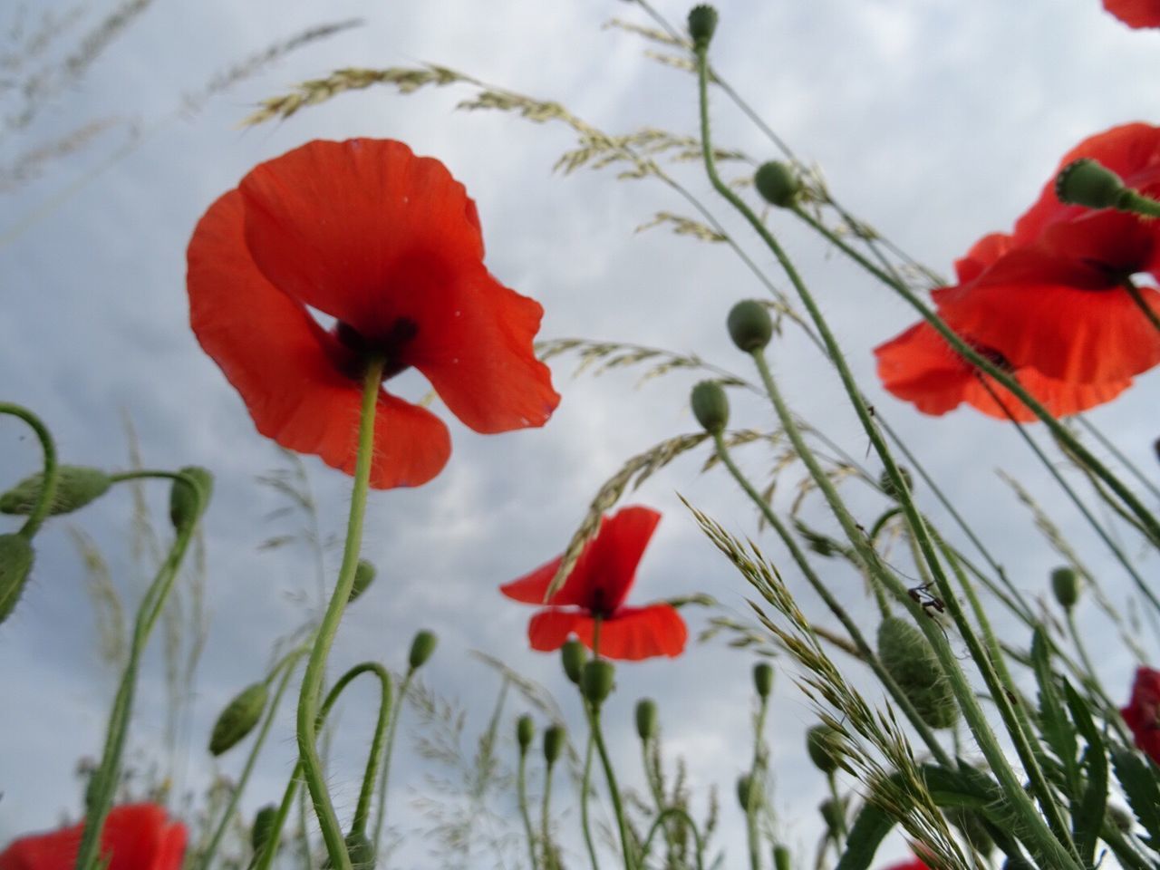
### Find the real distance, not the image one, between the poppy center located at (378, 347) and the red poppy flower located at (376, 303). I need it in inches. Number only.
0.4

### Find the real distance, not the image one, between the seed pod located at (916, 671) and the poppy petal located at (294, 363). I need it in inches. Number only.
4.8

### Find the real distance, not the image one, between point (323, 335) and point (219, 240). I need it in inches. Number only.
1.0

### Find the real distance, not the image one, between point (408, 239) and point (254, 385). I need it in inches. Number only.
1.6

